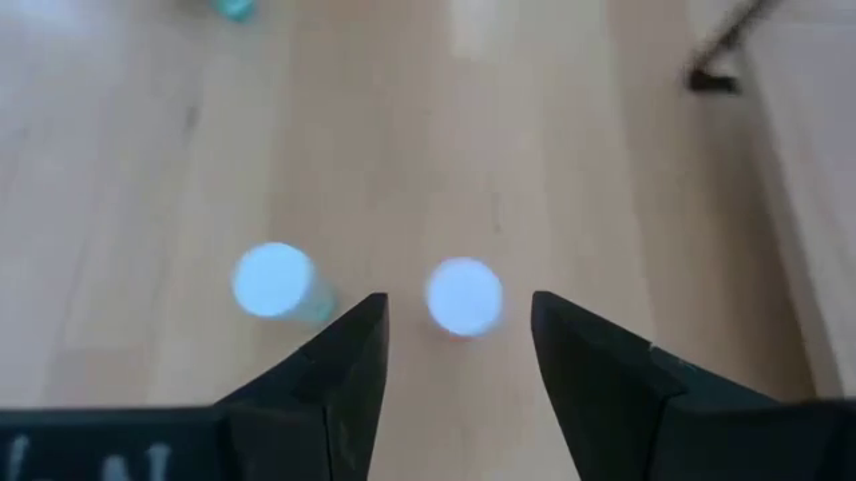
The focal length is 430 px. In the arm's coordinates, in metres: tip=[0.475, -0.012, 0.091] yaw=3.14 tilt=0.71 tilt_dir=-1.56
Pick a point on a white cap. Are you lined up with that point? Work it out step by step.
White cap: at (464, 286)
Spot straight below the gripper: (460, 332)
Gap right in the image ~ 0.001 m
Gap up in the image ~ 0.015 m
Image right, in the arm's axes = (cos(yaw), sin(yaw)) = (cos(3.14), sin(3.14)) = (-1.000, 0.002)
Image up, in the arm's axes = (-sin(yaw), cos(yaw)) = (-0.002, -1.000)
Move = gap right * image right + gap up * image up = 0.001 * (-1.000, 0.002) + 0.015 * (-0.002, -1.000) = (-0.001, -0.015) m
Goal = tip + move = (0.475, -0.012) + (-0.001, -0.015) = (0.474, -0.027) m
Distance to move = sqrt((-0.001)**2 + (-0.015)**2) = 0.015 m
Lined up (within 0.02 m)? 0.015 < 0.02, so yes
